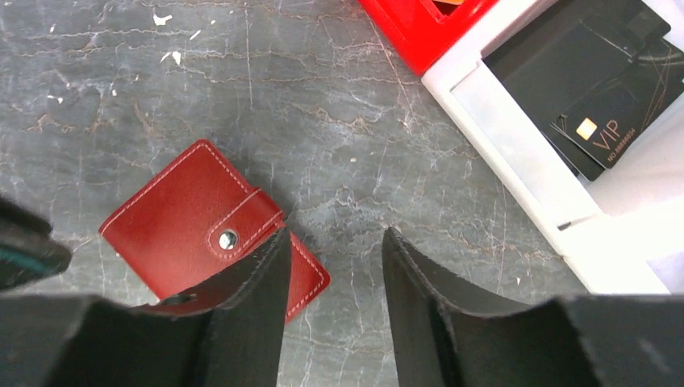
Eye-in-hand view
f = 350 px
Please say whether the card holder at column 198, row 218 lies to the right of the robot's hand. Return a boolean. False
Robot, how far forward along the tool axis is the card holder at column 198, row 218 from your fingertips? Approximately 2.3cm
